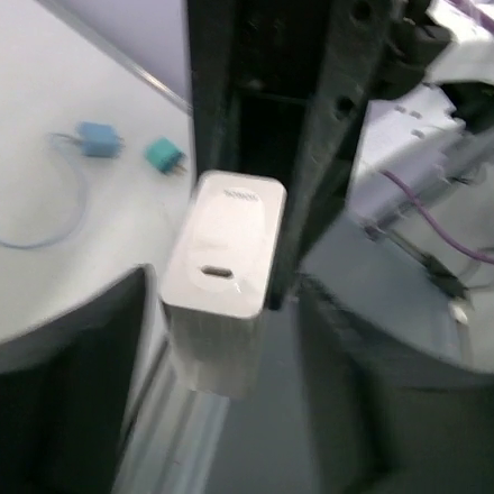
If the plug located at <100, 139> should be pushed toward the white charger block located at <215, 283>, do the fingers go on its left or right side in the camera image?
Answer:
left
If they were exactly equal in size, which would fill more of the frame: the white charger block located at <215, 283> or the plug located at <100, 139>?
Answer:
the white charger block
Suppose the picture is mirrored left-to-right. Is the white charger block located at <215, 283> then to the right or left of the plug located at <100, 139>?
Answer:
left
